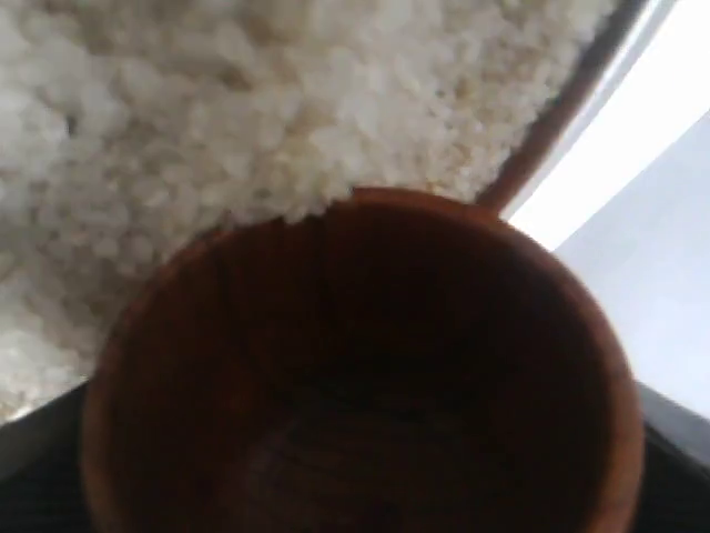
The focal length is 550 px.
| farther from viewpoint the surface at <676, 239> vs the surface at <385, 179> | The surface at <676, 239>. |
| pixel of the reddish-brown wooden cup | <366, 379> |
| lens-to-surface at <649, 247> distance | 17.1 inches. |
